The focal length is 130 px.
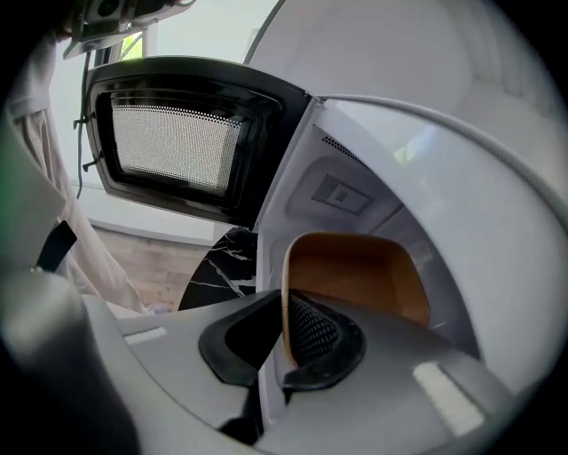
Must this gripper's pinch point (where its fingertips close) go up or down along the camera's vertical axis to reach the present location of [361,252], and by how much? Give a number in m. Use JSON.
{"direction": "up", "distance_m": 0.025}

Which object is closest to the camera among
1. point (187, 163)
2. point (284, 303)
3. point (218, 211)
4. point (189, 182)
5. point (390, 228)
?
point (284, 303)

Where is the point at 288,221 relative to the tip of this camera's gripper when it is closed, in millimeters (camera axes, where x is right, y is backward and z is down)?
(14, -140, -63)

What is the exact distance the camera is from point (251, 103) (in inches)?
4.35

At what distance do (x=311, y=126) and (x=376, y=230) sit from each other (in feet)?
0.911

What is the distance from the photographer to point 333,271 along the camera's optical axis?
0.445 ft

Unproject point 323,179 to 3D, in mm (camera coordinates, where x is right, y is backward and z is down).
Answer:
(63, -210, -78)

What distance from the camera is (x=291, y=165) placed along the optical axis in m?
0.166

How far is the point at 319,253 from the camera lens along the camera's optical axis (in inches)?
5.33

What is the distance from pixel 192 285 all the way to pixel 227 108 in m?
0.240

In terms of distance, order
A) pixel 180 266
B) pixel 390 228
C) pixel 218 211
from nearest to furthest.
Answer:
pixel 218 211 → pixel 390 228 → pixel 180 266

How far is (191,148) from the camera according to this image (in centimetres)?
14.6

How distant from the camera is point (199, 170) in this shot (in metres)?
0.172

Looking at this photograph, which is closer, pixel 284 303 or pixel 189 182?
pixel 284 303

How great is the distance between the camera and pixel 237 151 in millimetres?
160

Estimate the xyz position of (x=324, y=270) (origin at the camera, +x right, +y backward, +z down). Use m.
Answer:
(0.041, -0.135, 0.046)

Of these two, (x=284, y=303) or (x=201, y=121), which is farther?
(x=201, y=121)

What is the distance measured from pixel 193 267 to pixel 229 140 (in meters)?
0.887

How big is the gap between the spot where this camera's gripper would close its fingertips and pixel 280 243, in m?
0.128

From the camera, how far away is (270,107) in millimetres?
115

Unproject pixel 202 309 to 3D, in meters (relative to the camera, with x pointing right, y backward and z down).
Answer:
(-0.052, -0.069, 0.052)

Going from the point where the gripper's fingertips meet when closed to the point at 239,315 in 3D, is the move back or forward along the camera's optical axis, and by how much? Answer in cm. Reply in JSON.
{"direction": "back", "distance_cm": 4.0}

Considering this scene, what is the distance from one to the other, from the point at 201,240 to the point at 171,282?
33.3 cm

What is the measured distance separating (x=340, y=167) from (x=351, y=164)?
2.3cm

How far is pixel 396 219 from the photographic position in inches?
9.65

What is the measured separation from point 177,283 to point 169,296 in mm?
87

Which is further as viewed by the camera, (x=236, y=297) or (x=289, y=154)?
(x=236, y=297)
